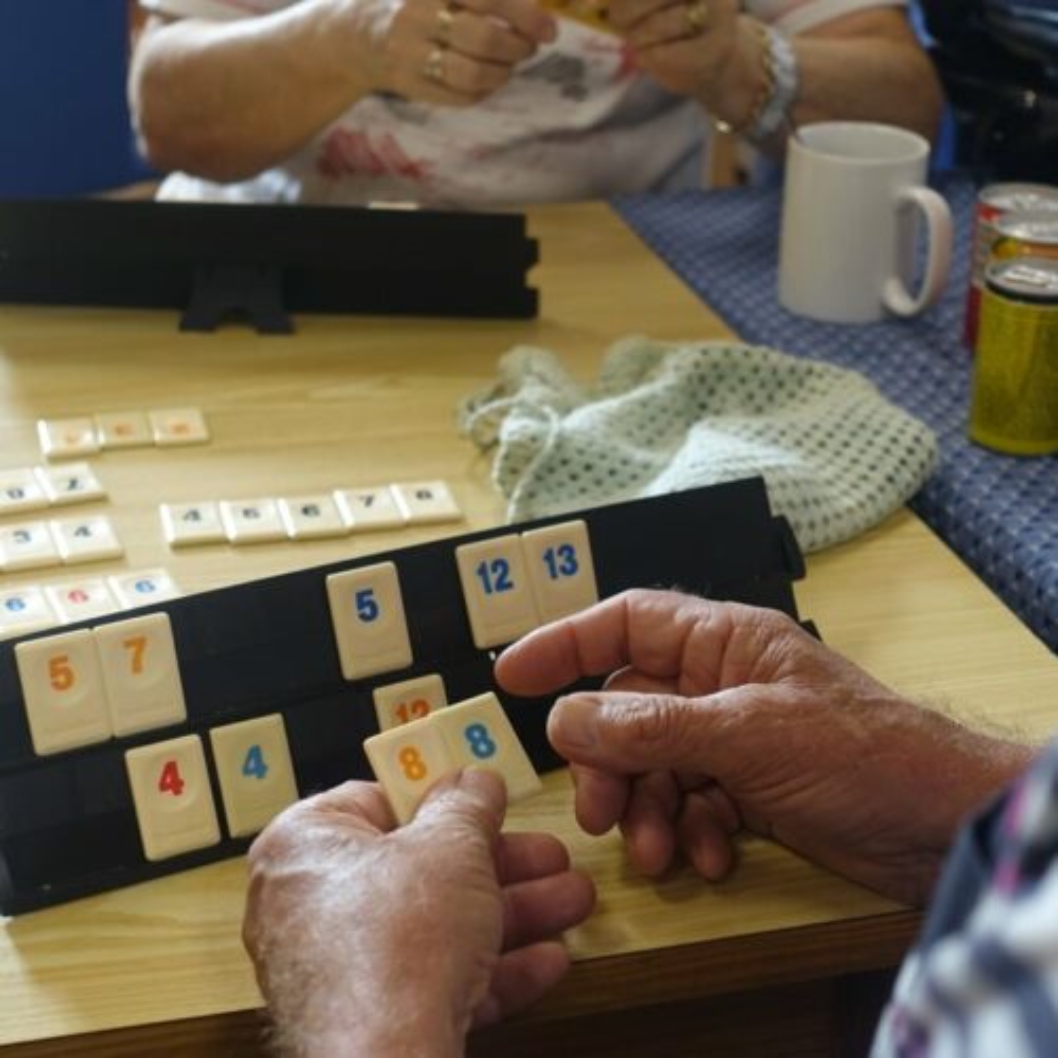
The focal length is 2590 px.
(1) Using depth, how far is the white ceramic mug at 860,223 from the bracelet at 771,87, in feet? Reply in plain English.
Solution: 0.6 ft
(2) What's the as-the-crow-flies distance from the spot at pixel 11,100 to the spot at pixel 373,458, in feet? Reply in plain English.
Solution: About 2.1 ft, straight-line.
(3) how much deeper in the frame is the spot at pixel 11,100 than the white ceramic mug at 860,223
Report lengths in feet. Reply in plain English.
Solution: I'd say 1.2 ft.
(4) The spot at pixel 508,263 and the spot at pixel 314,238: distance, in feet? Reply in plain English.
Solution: About 0.3 ft.
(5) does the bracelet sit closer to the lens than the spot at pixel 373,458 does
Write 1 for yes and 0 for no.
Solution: 0
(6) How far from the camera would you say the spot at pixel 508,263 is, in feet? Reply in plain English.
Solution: Roughly 4.4 ft.
